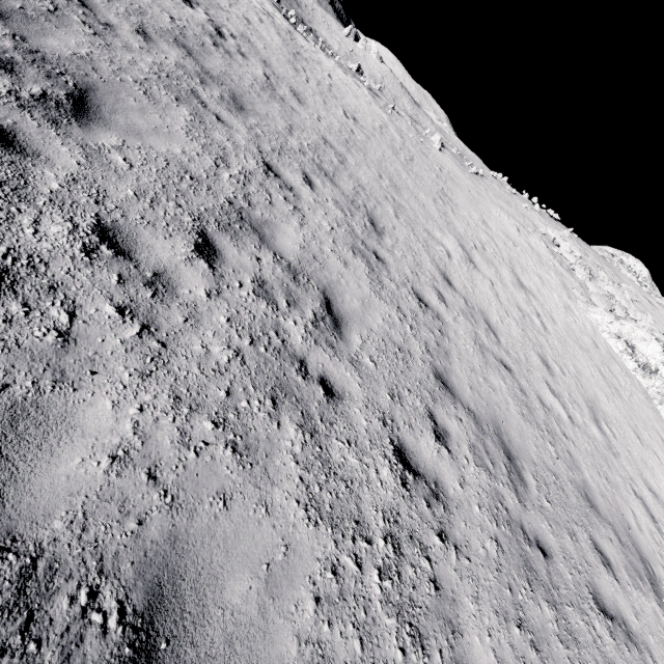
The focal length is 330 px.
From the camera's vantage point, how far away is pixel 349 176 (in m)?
9.18

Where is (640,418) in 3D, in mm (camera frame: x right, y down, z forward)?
(10706, 3005, 11516)

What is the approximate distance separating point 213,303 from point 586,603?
670cm

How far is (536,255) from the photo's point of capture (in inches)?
637

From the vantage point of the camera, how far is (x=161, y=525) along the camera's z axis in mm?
2260

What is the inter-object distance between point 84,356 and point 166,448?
0.95 metres

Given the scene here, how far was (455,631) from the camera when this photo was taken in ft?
10.6

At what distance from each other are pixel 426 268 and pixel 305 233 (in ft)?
13.3

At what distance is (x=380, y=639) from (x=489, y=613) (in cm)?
163

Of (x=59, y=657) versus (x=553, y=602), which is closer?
(x=59, y=657)

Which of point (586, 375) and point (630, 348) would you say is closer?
point (586, 375)

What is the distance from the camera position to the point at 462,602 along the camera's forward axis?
11.4 ft

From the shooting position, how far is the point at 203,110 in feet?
20.7

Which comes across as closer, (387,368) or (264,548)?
(264,548)

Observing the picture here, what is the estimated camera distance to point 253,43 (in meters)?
11.3

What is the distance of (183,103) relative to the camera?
5945 mm

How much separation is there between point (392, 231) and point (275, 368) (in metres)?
6.28

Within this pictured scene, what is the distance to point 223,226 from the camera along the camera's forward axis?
4.61 metres

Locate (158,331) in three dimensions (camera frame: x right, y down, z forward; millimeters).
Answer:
(-1607, -5, 3070)

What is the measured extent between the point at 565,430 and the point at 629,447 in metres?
3.63

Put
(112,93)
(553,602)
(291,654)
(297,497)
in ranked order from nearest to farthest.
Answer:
(291,654) < (297,497) < (553,602) < (112,93)

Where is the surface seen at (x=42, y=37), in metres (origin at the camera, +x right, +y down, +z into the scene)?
(-3.91, -3.97, 4.48)

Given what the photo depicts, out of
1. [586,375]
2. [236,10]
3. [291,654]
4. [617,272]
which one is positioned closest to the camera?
[291,654]
